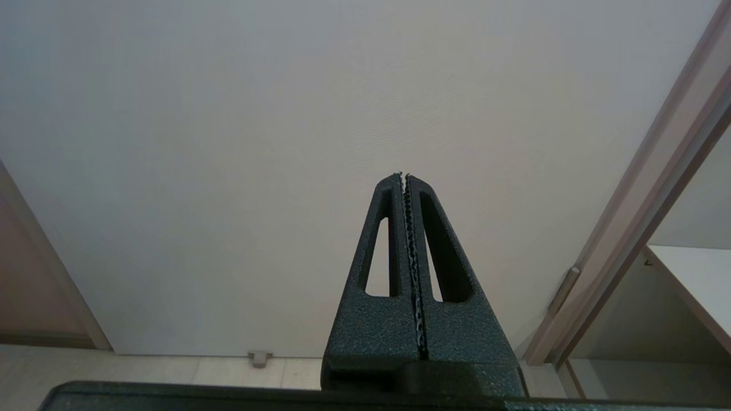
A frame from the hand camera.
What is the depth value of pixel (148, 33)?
42.7 centimetres.

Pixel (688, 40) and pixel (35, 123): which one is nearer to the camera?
Pixel (688, 40).

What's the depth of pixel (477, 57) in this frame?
44.1 centimetres.

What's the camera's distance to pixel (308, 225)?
60.0 centimetres.

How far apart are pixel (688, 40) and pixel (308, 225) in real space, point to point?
55.1 centimetres.

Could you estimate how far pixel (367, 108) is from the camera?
48.1 centimetres.

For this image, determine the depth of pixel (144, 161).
53.0 centimetres.

